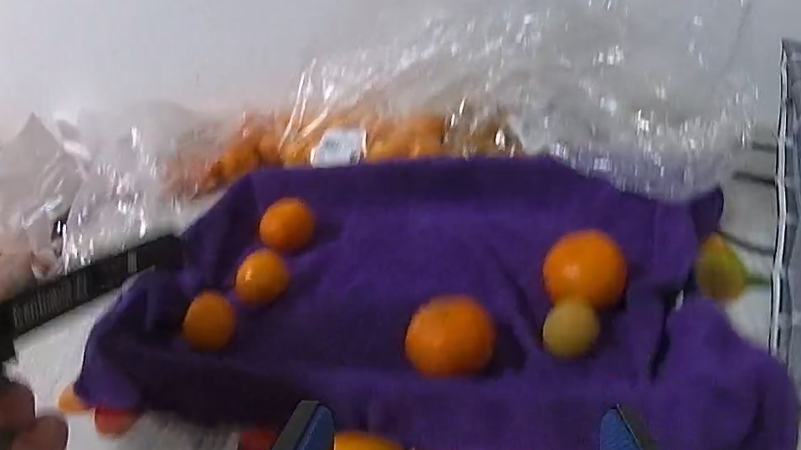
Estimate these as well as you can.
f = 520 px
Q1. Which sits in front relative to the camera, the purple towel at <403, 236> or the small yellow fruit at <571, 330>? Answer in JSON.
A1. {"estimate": "small yellow fruit"}

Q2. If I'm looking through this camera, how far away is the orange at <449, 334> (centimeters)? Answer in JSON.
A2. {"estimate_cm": 23.1}

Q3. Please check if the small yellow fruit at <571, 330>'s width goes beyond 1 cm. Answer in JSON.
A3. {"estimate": true}

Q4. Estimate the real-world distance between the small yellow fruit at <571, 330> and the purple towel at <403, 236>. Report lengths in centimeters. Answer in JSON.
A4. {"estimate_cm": 15.8}

